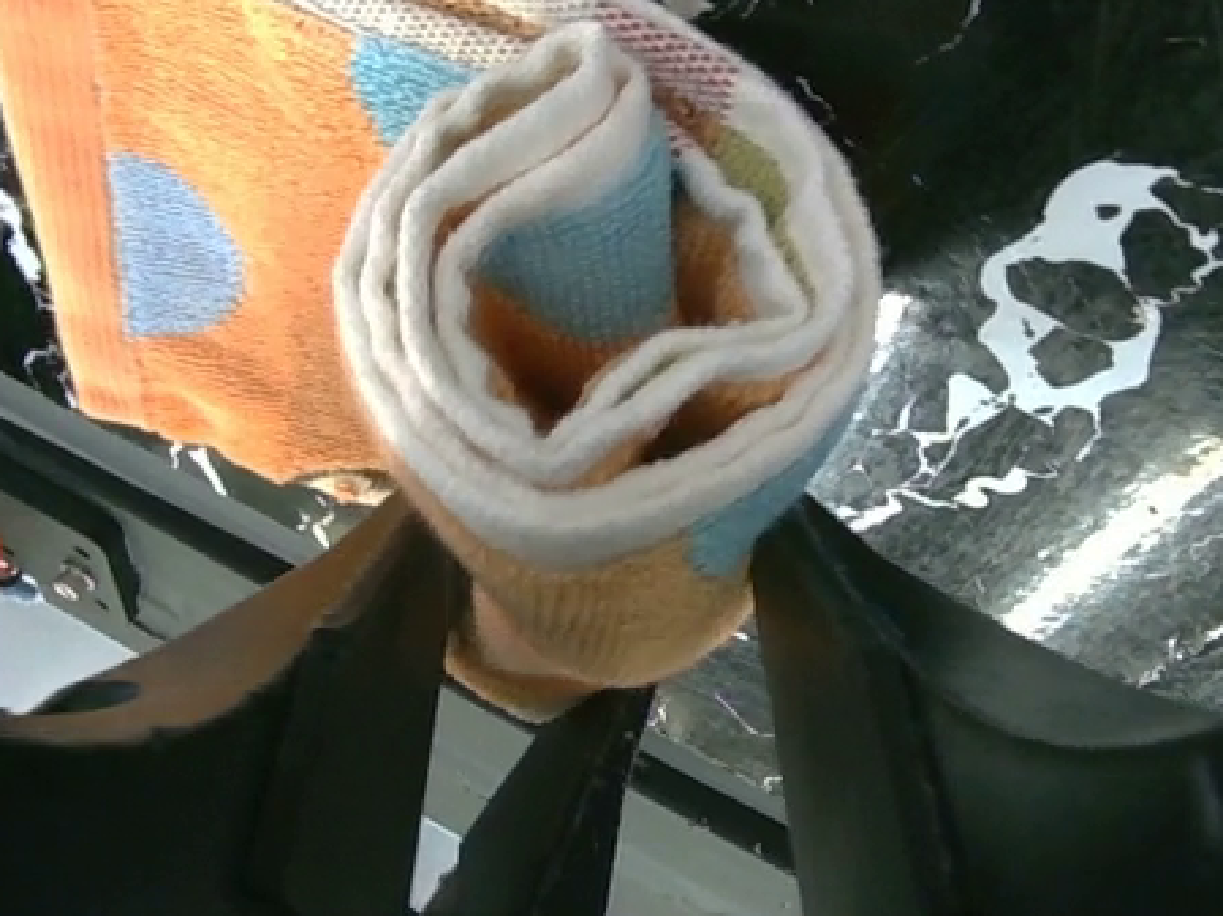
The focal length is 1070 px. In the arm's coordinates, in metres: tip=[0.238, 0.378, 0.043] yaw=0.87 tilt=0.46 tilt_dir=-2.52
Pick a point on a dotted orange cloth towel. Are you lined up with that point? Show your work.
Dotted orange cloth towel: pixel (392, 194)
Spot straight below the gripper: (689, 343)
Offset right in the picture ≈ -0.015 m
Offset up in the picture ≈ 0.054 m
Picture right, in the arm's axes = (cos(yaw), sin(yaw)) = (cos(0.87), sin(0.87)) = (0.645, 0.764)
Picture up, in the arm's axes = (-sin(yaw), cos(yaw)) = (-0.764, 0.645)
Move = offset right · picture right + offset up · picture up = -0.015 · (0.645, 0.764) + 0.054 · (-0.764, 0.645) = (-0.051, 0.023) m
New position = tip + move = (0.238, 0.378) + (-0.051, 0.023) = (0.187, 0.401) m
Length of the move = √((-0.051)² + 0.023²) = 0.056 m
Lined up (within 0.02 m)? 0.056 ≥ 0.02, so no
